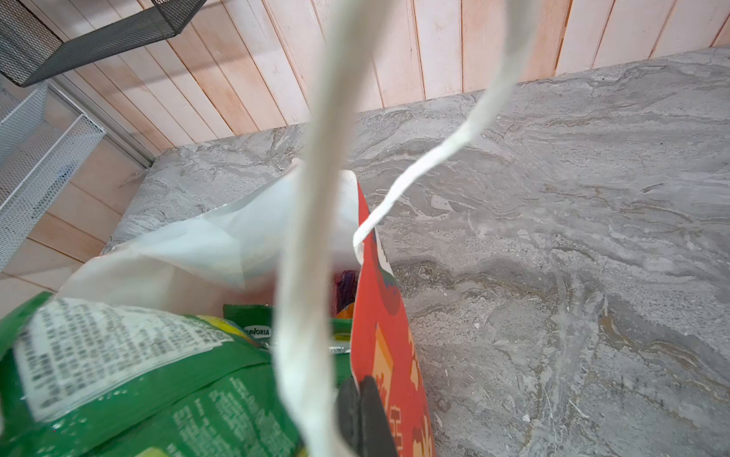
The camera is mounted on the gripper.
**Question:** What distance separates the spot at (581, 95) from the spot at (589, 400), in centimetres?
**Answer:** About 38.9 cm apart.

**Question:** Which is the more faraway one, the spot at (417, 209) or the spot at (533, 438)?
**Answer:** The farther one is the spot at (417, 209).

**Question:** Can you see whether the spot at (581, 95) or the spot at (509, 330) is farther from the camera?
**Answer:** The spot at (581, 95) lies farther out.

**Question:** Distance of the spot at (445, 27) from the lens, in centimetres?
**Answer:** Its depth is about 44.2 cm.

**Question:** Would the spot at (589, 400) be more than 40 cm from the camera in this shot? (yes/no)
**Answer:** No.

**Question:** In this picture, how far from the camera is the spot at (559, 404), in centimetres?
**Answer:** Estimated at 28.0 cm.

